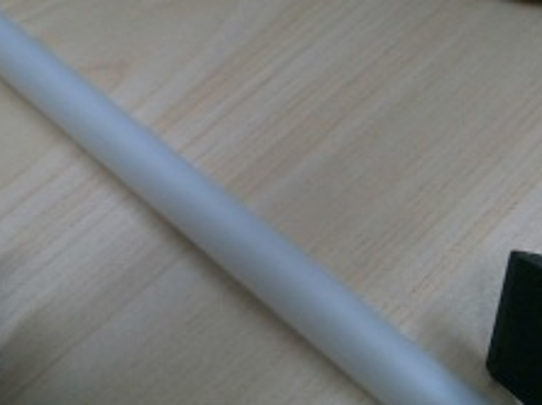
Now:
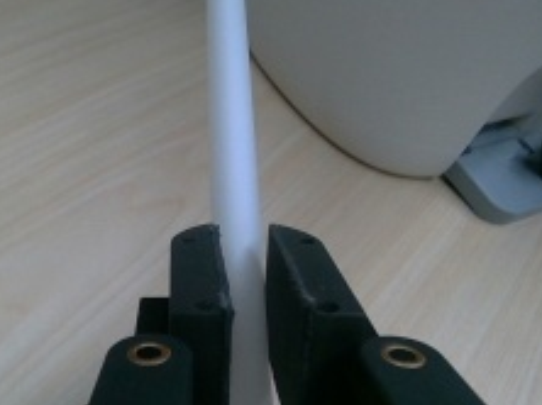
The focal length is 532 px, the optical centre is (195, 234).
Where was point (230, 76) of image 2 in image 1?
out of view
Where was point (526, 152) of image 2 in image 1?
out of view
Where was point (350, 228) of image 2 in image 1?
[441, 104]
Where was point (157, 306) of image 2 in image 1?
on the gripper
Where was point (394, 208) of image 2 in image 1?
[533, 65]
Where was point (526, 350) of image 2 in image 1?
out of view
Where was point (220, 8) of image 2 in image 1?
out of view
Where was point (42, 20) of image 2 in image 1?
out of view
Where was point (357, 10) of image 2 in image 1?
out of view
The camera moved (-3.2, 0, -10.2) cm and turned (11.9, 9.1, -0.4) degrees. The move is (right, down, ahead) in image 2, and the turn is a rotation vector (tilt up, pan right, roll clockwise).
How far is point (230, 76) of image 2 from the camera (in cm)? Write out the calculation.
Same point in image 1: out of view, so can't triangulate
Depth ≈ 13.7 cm
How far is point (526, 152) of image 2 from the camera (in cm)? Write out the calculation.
Same point in image 1: out of view, so can't triangulate
Depth ≈ 26.8 cm
